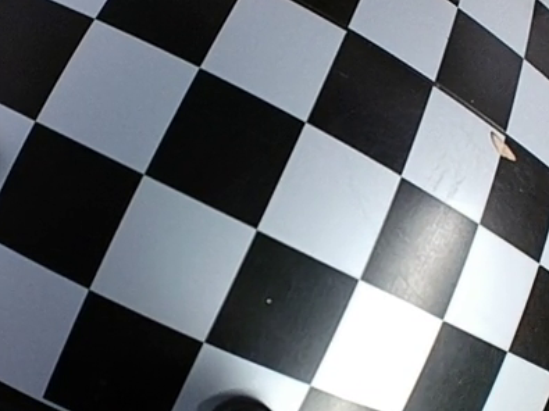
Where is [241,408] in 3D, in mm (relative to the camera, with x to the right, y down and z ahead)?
(-8, 52, 114)

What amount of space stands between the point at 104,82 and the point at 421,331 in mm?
111

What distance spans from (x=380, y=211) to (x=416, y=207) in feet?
0.039

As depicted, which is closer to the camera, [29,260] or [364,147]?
[29,260]

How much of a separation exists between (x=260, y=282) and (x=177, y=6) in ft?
0.252

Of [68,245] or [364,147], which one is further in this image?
[364,147]

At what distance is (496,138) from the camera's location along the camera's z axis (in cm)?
14.4

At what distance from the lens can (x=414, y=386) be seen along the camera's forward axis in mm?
131

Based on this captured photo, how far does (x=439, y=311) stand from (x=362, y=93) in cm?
6.7

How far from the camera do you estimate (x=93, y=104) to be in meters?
0.112

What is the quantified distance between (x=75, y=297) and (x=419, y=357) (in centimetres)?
9.7

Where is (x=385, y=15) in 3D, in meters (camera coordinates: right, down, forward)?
(0.035, -0.058, 0.136)

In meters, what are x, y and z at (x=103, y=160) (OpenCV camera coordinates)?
(-0.042, -0.011, 0.112)

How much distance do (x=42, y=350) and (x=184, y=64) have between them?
0.082 m

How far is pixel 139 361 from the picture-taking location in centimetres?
11.1

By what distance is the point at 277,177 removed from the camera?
123 millimetres

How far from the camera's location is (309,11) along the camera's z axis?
129 mm

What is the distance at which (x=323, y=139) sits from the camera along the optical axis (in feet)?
0.418

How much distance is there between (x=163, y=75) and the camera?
11.7cm

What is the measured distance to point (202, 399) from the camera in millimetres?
115

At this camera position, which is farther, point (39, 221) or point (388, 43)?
point (388, 43)
